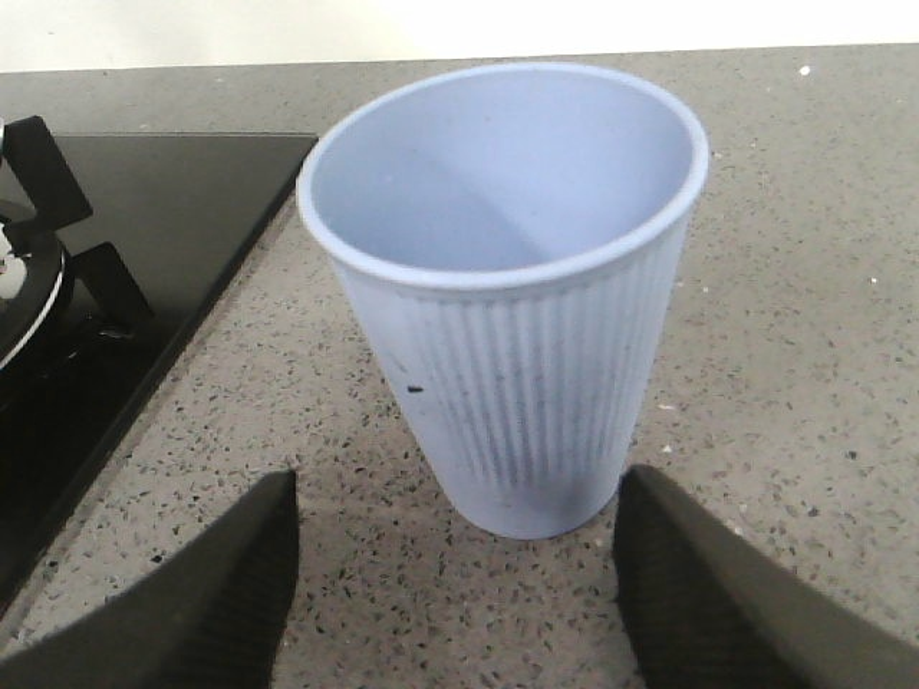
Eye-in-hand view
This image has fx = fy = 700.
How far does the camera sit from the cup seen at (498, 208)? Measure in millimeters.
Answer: 192 mm.
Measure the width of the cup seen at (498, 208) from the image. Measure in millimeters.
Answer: About 75 mm, judging by the image.
